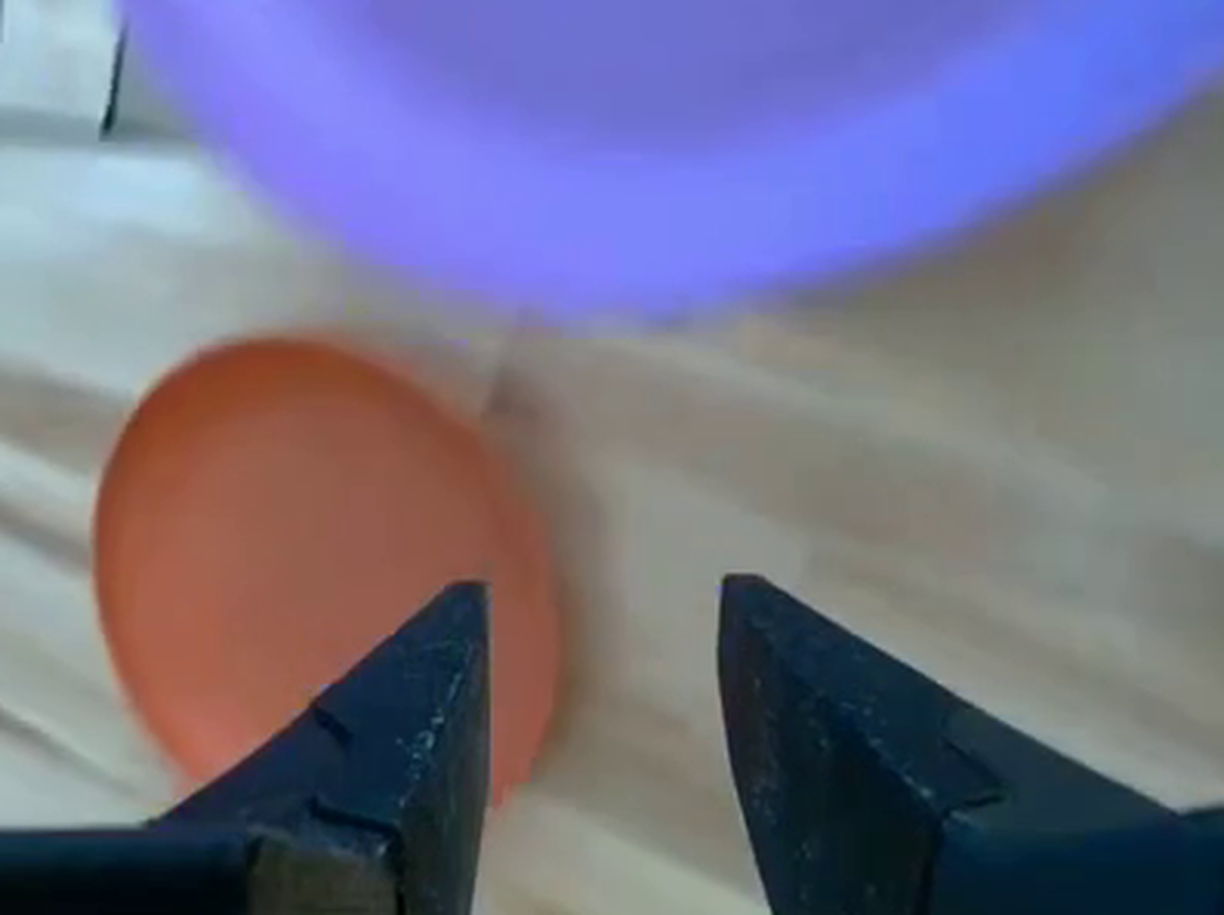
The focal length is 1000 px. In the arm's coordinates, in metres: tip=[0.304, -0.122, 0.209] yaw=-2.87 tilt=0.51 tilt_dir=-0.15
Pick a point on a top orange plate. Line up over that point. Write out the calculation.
Top orange plate: at (312, 497)
Going straight down, the gripper lands at: (872, 413)
Offset right in the picture ≈ -0.197 m
Offset up in the picture ≈ -0.042 m
Picture right, in the arm's axes = (cos(yaw), sin(yaw)) = (cos(-2.87), sin(-2.87)) = (-0.963, -0.268)
Picture up, in the arm's axes = (-sin(yaw), cos(yaw)) = (0.268, -0.963)
Move = offset right × picture right + offset up × picture up = -0.197 × (-0.963, -0.268) + (-0.042) × (0.268, -0.963) = (0.178, 0.093) m
Goal = tip + move = (0.304, -0.122) + (0.178, 0.093) = (0.482, -0.029) m
Distance to move = √(0.178² + 0.093²) = 0.201 m
Lined up before moving (within 0.02 m)? 0.201 ≥ 0.02, so no
